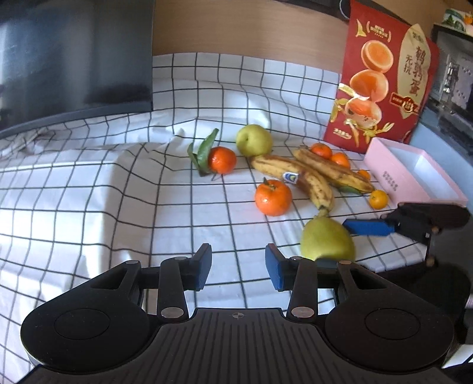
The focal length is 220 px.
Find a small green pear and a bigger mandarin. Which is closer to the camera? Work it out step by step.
Small green pear: at (253, 139), depth ≈ 34.4 cm
Bigger mandarin: at (272, 197), depth ≈ 26.4 cm
Comparison: 26.4 < 34.4
Answer: bigger mandarin
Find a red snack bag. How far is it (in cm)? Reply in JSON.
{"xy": [381, 80], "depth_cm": 33.9}
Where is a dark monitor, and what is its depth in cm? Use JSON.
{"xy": [74, 56], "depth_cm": 21.7}
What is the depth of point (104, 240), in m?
0.205
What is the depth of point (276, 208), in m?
0.266
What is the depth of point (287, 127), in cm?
43.3
